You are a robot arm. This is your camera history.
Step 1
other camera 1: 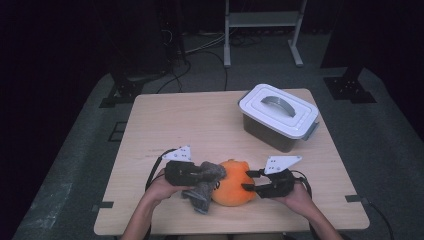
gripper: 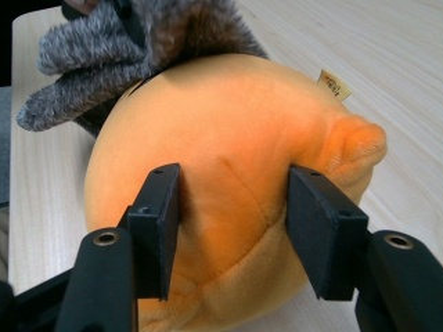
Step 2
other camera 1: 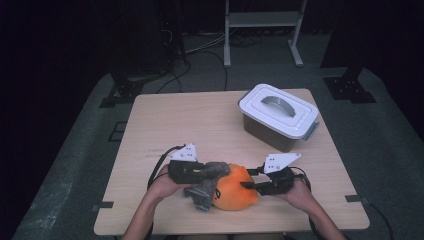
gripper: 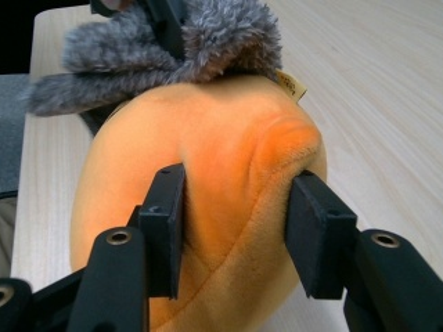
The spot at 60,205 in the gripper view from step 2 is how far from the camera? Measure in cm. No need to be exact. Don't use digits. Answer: Twenty-one centimetres
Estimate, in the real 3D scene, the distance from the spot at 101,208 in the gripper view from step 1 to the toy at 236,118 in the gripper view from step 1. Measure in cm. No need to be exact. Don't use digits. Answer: Six centimetres
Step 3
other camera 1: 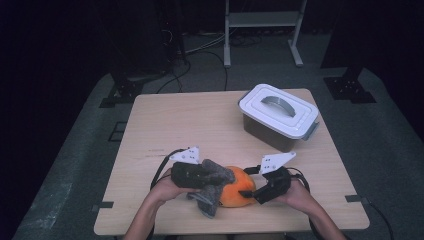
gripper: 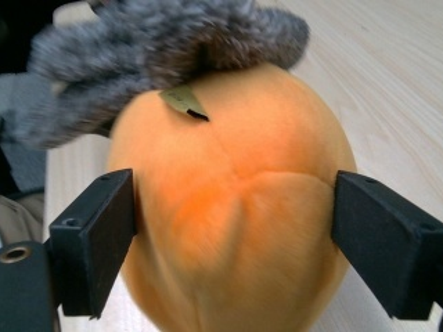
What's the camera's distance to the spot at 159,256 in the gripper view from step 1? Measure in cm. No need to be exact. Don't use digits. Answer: Seven centimetres
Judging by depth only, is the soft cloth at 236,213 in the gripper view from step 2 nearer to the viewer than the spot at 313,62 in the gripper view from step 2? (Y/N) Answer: Y
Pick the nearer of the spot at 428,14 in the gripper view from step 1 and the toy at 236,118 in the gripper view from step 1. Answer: The toy at 236,118 in the gripper view from step 1
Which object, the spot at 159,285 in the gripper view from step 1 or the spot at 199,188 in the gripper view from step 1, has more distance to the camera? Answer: The spot at 199,188 in the gripper view from step 1
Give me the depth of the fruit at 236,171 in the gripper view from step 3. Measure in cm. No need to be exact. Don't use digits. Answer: Eight centimetres
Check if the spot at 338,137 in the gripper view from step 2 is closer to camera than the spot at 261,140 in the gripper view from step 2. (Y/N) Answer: N
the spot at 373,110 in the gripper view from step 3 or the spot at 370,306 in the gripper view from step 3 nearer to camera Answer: The spot at 370,306 in the gripper view from step 3
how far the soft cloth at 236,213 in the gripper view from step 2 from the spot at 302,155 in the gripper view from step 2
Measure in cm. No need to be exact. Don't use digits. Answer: Three centimetres
